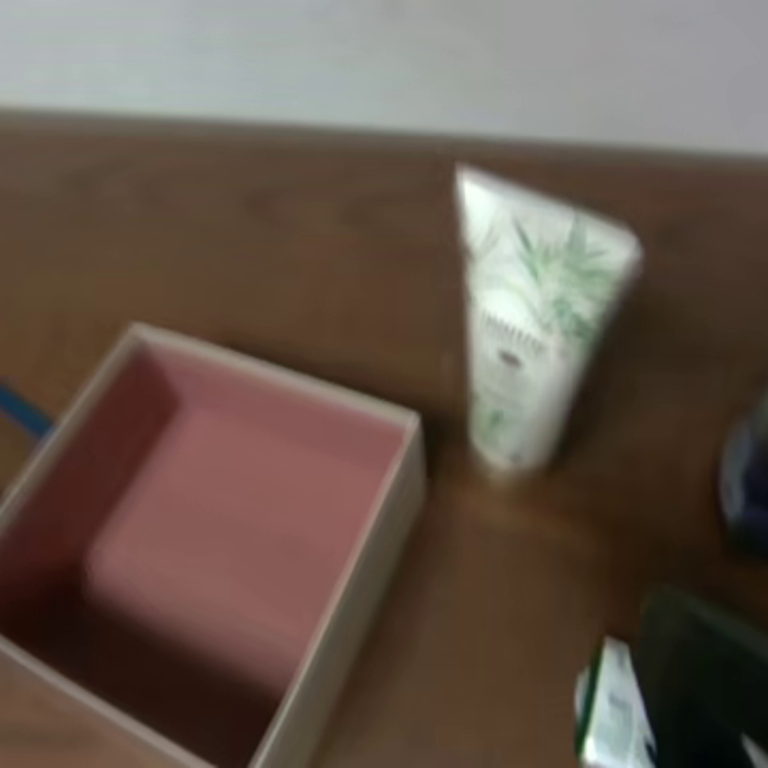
How should I move, left or right, to get my gripper in line with the container at (178, 564)?
Left for the container at (178, 564).
Depth to the container at (178, 564), please. I need it in cm.
It's roughly 43.6 centimetres from the lens.
